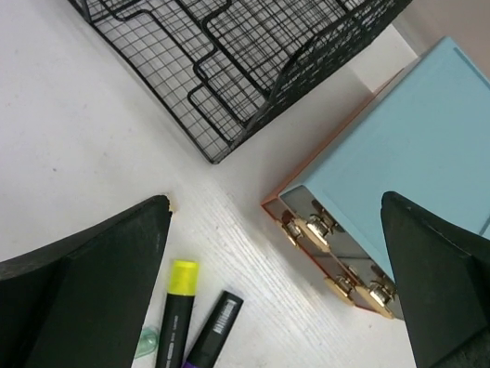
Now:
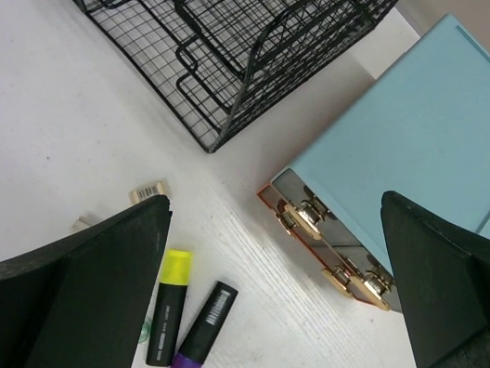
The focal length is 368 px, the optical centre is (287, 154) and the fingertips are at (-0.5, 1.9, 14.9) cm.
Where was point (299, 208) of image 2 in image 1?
[309, 222]
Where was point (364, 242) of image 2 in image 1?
[370, 253]
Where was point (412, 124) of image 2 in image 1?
[414, 141]
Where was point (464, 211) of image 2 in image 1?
[463, 222]
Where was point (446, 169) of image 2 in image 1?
[446, 183]
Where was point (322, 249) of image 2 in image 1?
[326, 259]
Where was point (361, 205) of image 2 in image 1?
[369, 218]
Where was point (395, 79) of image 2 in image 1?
[399, 97]
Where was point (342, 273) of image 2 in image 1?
[345, 282]
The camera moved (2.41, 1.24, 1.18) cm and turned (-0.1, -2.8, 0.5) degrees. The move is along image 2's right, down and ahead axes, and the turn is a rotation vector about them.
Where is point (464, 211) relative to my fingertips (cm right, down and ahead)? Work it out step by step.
In image 1: (463, 222)
Lens distortion: small
With the camera's turn undone = (463, 222) rotated by (0.1, 2.8, -0.5) degrees = (486, 221)
Disparity in x = 486 - 464 = 22 px
Pixels from centre = 486 - 287 = 199 px
Depth = (focal length * move right - pixels from centre * move ahead) / disparity = (368 * 2.41 - 199 * 1.18) / 22 = (886.88 - 234.82) / 22 = 652.06 / 22 = 29.6 cm
Right of the camera = (x - centre x) * depth / focal length = (464 - 287) * 29.6 / 368 = 14.2 cm
Down from the camera = (y - centre y) * depth / focal length = (211 - 154) * 29.6 / 368 = 4.6 cm
Offset = (right, down, depth) - fingertips = (14.2, 4.6, 29.6) - (-0.5, 1.9, 14.9) = (14.7, 2.7, 14.7) cm
Between the fingers? no
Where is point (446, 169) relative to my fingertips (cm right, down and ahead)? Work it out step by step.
In image 1: (446, 183)
Lens distortion: small
With the camera's turn undone = (446, 183) rotated by (0.1, 2.8, -0.5) degrees = (468, 182)
Disparity in x = 468 - 446 = 22 px
Pixels from centre = 468 - 287 = 181 px
Depth = (focal length * move right - pixels from centre * move ahead) / disparity = (368 * 2.41 - 181 * 1.18) / 22 = (886.88 - 213.58) / 22 = 673.3 / 22 = 30.6 cm
Right of the camera = (x - centre x) * depth / focal length = (446 - 287) * 30.6 / 368 = 13.2 cm
Down from the camera = (y - centre y) * depth / focal length = (169 - 154) * 30.6 / 368 = 1.2 cm
Offset = (right, down, depth) - fingertips = (13.2, 1.2, 30.6) - (-0.5, 1.9, 14.9) = (13.7, -0.7, 15.7) cm
Between the fingers? no
